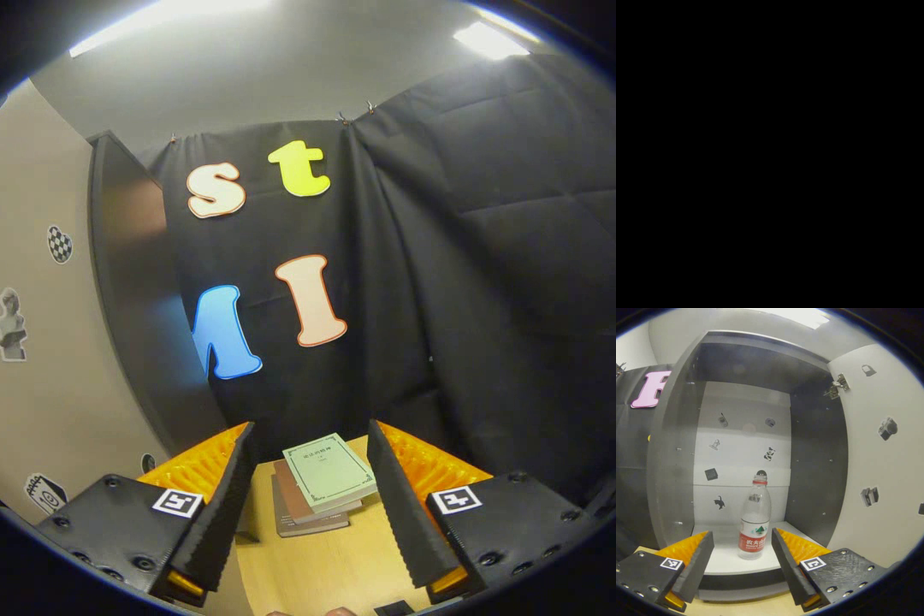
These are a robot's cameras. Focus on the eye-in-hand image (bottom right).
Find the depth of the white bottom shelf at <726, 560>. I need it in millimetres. 239
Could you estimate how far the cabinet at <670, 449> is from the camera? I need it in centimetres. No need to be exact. 17
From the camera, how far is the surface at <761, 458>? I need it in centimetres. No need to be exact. 51
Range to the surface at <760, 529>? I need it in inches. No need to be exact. 10
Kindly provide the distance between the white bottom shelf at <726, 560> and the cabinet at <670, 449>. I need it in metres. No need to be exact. 0.31
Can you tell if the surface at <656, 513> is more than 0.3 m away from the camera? no
